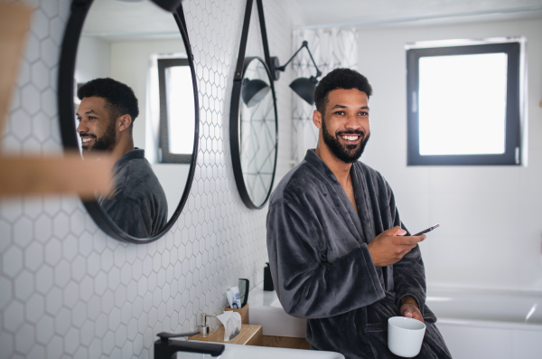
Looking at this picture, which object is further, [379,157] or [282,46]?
[379,157]

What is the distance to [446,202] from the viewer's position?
292 cm

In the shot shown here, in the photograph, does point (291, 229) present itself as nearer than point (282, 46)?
Yes

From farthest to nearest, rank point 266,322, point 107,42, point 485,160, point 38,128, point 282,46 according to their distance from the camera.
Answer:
point 485,160 > point 282,46 > point 266,322 > point 107,42 > point 38,128

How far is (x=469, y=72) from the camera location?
2.97 m

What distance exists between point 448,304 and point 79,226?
263 cm

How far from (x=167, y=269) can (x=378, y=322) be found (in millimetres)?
676

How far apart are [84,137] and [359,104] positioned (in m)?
0.99

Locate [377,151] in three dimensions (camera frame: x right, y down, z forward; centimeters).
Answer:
(80, -21, 302)

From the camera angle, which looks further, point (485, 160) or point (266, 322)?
point (485, 160)

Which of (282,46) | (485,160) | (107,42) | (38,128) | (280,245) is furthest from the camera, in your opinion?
(485,160)

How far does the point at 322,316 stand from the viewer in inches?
47.1

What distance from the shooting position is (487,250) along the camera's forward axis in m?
2.87

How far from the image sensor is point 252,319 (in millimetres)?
1615

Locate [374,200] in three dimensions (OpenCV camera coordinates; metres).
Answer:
(0.39, 0.08, 1.50)

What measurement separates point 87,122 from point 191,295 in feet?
2.31

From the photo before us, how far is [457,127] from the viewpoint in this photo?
9.87 ft

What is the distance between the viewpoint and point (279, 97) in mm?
2430

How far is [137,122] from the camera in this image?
34.7 inches

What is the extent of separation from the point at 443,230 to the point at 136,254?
2.55m

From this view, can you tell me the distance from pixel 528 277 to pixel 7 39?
3342 mm

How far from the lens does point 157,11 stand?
946 mm

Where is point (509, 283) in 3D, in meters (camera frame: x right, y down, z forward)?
(1.70, 0.74, 2.84)
